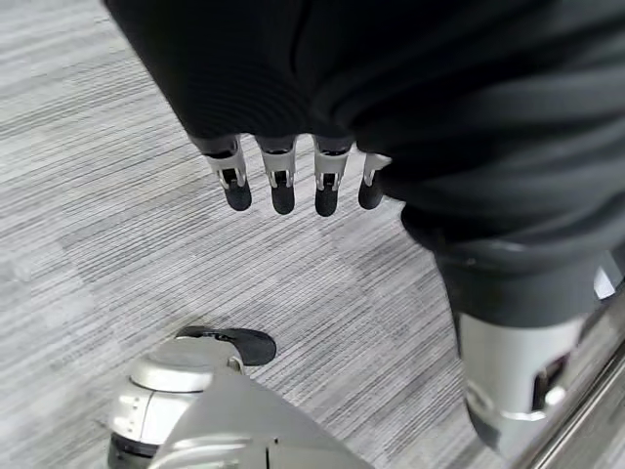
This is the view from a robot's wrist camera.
Question: What distance is the surface at <100, 346> from the camera at?
Answer: About 21.3 inches

Question: Which of these is closer to the viewer: the surface at <252, 221> or the surface at <373, 83>?
Answer: The surface at <373, 83>

Question: What is the depth value of the surface at <16, 242>?
Answer: About 20.9 inches

Question: Between the surface at <478, 440> and the surface at <16, 120>, which is nearer the lens?
Answer: The surface at <16, 120>

